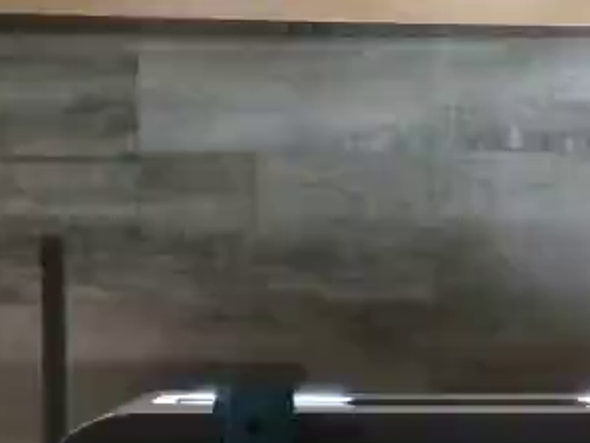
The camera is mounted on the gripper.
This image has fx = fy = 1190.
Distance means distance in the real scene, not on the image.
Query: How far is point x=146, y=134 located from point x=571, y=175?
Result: I get 35.3 centimeters.
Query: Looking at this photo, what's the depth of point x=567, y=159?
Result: It's 96.7 centimeters away.
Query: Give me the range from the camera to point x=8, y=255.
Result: Looks like 101.3 centimeters.
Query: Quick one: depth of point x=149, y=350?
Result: Around 99.9 centimeters.
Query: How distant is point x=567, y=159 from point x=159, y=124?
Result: ~33.8 centimeters
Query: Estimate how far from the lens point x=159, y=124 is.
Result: About 100.3 centimeters.
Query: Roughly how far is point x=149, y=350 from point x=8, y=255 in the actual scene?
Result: Roughly 14.1 centimeters.
